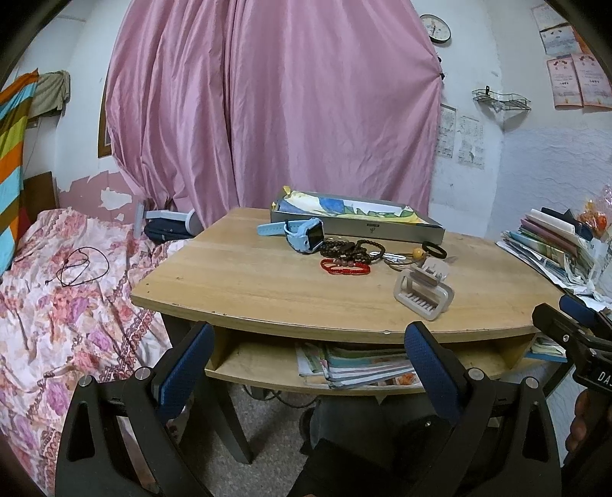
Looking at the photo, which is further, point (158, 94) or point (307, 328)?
point (158, 94)

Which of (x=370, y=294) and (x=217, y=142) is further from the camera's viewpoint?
(x=217, y=142)

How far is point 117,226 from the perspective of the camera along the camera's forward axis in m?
1.089

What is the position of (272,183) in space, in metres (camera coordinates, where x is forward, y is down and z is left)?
(1.042, -0.345, 0.159)

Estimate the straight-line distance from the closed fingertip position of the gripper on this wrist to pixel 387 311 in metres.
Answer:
0.127

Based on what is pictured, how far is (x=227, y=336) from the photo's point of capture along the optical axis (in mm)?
334

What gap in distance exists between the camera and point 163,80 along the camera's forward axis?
765mm

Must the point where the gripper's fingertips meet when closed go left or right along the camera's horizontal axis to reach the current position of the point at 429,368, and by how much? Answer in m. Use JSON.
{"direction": "right", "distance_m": 0.050}

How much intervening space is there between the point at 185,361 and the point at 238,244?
0.290 meters

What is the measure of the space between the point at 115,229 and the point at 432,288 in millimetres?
1540

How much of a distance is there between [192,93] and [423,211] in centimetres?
117.7

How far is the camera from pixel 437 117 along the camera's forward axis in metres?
0.819

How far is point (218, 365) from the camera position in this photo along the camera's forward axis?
29.3 cm

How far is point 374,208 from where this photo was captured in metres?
0.630

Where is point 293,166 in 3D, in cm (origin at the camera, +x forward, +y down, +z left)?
(101.4, -41.7, 6.3)

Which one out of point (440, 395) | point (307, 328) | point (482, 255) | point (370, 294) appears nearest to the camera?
point (440, 395)

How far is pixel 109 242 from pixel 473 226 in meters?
2.045

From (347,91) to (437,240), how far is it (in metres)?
0.794

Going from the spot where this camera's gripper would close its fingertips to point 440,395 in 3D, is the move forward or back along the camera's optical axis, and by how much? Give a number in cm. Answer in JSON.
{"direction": "back", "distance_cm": 6.5}

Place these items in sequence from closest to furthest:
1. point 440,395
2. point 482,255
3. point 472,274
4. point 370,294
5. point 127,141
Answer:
1. point 440,395
2. point 370,294
3. point 472,274
4. point 482,255
5. point 127,141

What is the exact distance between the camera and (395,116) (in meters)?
0.844

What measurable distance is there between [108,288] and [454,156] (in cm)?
161.1

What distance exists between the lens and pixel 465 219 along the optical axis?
1086 mm

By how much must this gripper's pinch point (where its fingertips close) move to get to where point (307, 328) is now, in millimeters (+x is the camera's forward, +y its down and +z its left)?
(70, 27, 0)

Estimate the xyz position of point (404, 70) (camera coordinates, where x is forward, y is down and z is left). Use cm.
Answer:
(73.5, -83.8, -43.3)

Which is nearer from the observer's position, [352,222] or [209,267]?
[209,267]

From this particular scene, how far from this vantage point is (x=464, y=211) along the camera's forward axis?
1.070 m
